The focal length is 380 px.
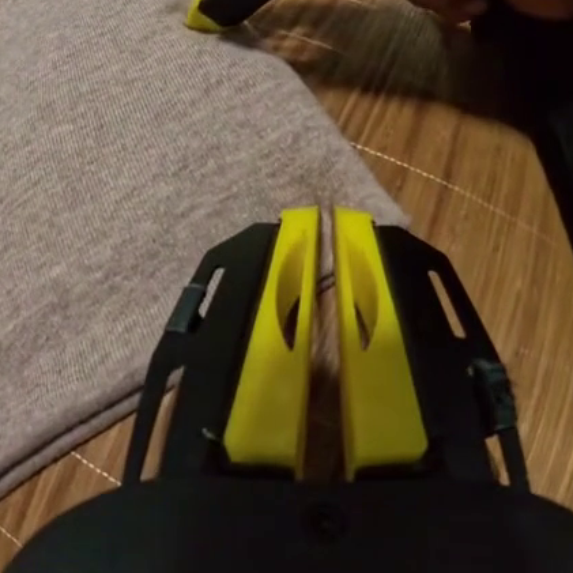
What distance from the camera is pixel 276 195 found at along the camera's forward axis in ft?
0.618

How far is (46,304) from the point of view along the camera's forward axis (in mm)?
173

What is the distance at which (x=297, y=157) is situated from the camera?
0.629 feet

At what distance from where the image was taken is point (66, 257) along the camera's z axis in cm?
17.8

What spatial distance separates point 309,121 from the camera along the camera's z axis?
0.647 feet

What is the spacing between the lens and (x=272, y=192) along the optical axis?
0.188 metres

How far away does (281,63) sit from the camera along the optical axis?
0.206m
